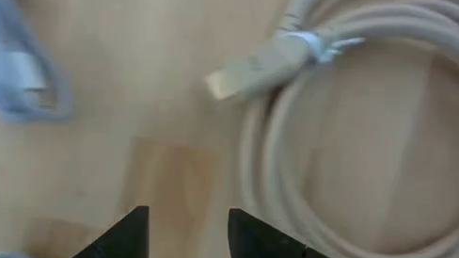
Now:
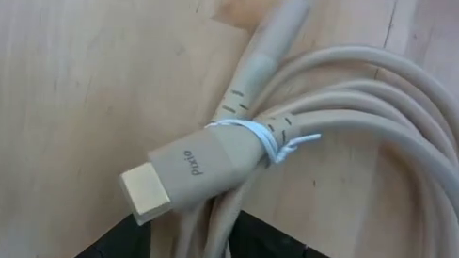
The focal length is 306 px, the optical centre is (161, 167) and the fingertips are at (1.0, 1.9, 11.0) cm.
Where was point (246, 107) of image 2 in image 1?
[299, 26]
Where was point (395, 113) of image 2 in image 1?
[441, 17]
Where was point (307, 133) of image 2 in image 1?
[350, 36]
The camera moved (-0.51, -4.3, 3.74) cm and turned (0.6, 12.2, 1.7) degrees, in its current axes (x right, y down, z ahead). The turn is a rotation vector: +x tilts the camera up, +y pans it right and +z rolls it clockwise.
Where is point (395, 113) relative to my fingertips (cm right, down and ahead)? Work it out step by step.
In image 1: (441, 17)
Lens distortion: small
With the camera's turn undone = (441, 17) rotated by (-0.6, -12.2, -1.7) degrees = (335, 36)
Shift in y = 36 - 113 = -77 px
Pixels from centre = 36 - 167 = -131 px
Depth = (focal length * move down - pixels from centre * move ahead) / shift = (306 * (-4.3) - (-131) * 3.74) / (-77) = (-1315.8 - (-489.94)) / (-77) = -825.86 / (-77) = 10.7 cm
Right of the camera = (x - centre x) * depth / focal length = (395 - 161) * 10.7 / 306 = 8.2 cm
Down from the camera = (y - centre y) * depth / focal length = (113 - 167) * 10.7 / 306 = -1.9 cm
Offset = (right, down, depth) - fingertips = (8.2, -1.9, 10.7) - (1.0, 1.9, 11.0) = (7.2, -3.8, -0.3) cm
Would closing now pinch that exact spot? no
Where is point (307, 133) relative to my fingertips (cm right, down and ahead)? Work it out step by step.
In image 1: (350, 36)
Lens distortion: small
With the camera's turn undone = (350, 36) rotated by (-0.6, -12.2, -1.7) degrees = (265, 48)
Shift in y = 48 - 133 = -85 px
Pixels from centre = 48 - 167 = -119 px
Depth = (focal length * move down - pixels from centre * move ahead) / shift = (306 * (-4.3) - (-119) * 3.74) / (-85) = (-1315.8 - (-445.06)) / (-85) = -870.74 / (-85) = 10.2 cm
Right of the camera = (x - centre x) * depth / focal length = (307 - 161) * 10.2 / 306 = 4.9 cm
Down from the camera = (y - centre y) * depth / focal length = (133 - 167) * 10.2 / 306 = -1.1 cm
Offset = (right, down, depth) - fingertips = (4.9, -1.1, 10.2) - (1.0, 1.9, 11.0) = (3.9, -3.0, -0.8) cm
Would closing now pinch that exact spot? no
